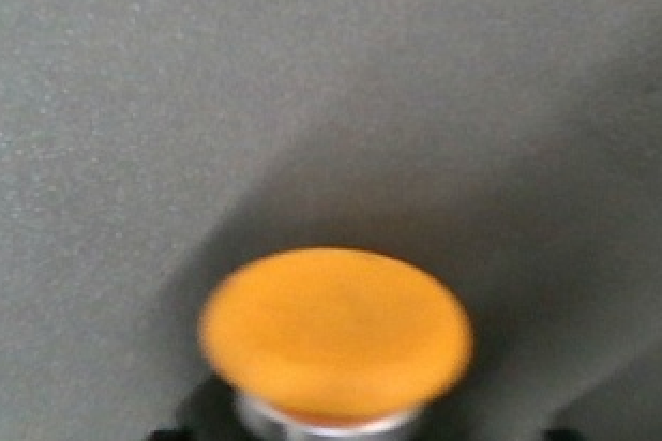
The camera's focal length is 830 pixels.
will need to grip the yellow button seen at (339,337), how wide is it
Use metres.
~0.039 m
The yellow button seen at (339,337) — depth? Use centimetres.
~11.7 cm
